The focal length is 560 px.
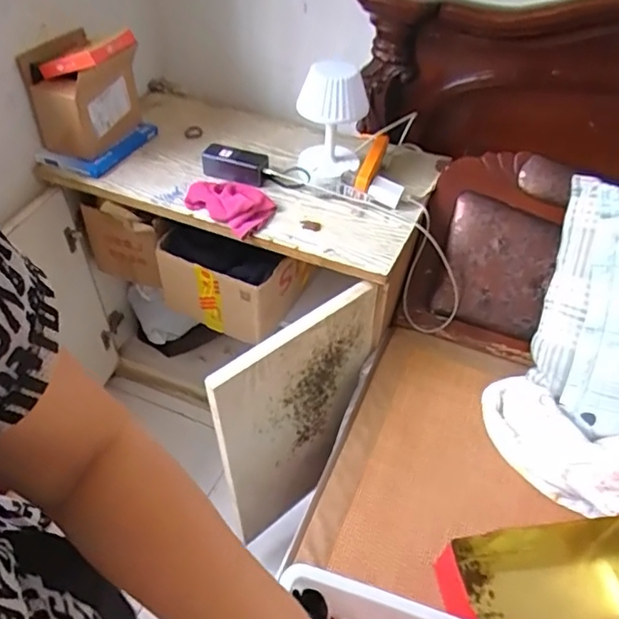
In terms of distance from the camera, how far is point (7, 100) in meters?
1.081

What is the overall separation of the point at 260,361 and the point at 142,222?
1.501ft

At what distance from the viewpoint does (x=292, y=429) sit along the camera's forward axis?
1.081 metres

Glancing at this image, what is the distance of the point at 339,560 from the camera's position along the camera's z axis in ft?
2.758

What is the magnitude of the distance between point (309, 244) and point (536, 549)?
62.0cm

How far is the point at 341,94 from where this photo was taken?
101.1 cm

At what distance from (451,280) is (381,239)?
188 millimetres

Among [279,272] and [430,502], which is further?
[279,272]

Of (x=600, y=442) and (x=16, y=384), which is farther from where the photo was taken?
(x=600, y=442)

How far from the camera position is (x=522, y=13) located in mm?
996

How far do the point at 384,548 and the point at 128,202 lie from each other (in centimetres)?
77.3

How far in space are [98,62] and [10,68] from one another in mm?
178

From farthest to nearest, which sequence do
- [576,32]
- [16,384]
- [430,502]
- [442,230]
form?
[442,230]
[576,32]
[430,502]
[16,384]

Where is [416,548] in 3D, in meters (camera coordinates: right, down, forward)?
(0.163, 0.364, 0.855)

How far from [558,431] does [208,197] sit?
0.738 metres

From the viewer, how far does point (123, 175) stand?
1138 millimetres

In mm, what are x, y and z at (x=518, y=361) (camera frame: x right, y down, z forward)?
(417, 103, 1117)

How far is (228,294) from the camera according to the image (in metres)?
1.132

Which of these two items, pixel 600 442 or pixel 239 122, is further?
pixel 239 122

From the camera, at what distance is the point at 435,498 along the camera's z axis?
3.008ft

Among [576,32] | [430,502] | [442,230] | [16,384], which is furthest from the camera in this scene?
[442,230]

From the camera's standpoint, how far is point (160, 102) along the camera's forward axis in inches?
54.06

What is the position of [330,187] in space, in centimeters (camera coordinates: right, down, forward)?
(4.1, -23.9, 110.0)
